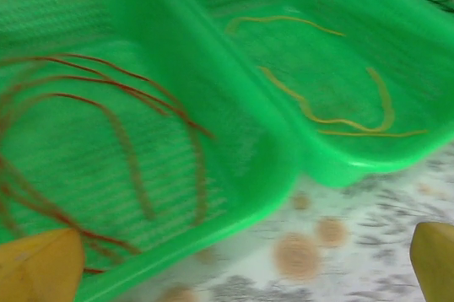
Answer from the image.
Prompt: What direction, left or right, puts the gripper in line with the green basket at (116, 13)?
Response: For the green basket at (116, 13), it's left.

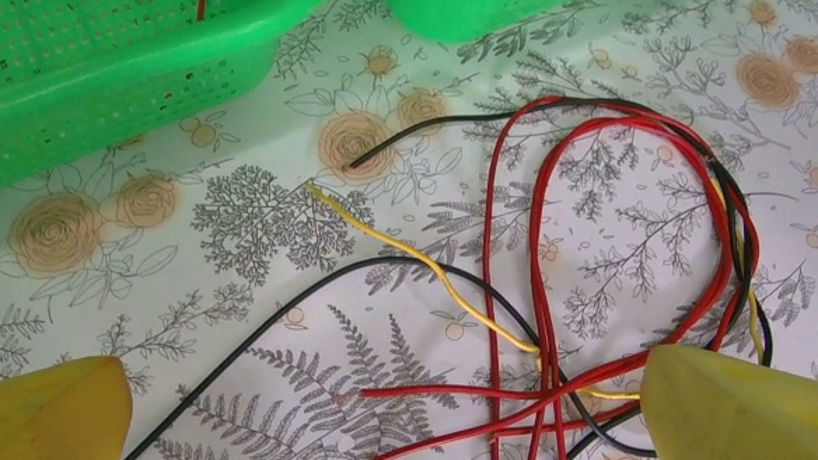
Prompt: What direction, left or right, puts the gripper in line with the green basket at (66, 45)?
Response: For the green basket at (66, 45), it's left.

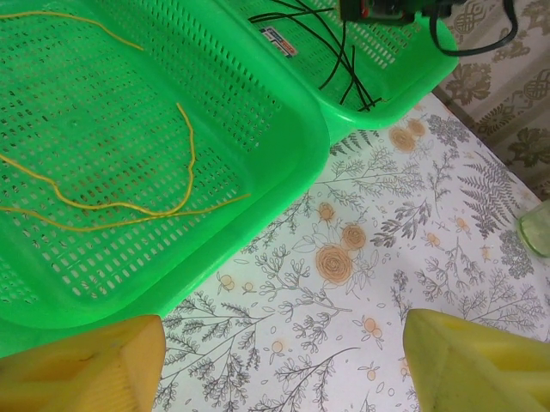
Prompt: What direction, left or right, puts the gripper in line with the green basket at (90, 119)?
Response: For the green basket at (90, 119), it's left.

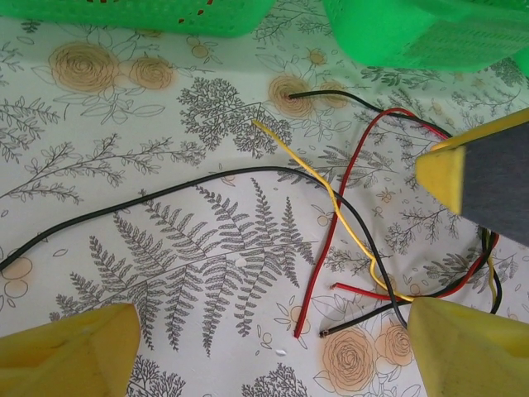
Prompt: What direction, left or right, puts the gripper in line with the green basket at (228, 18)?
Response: For the green basket at (228, 18), it's left.

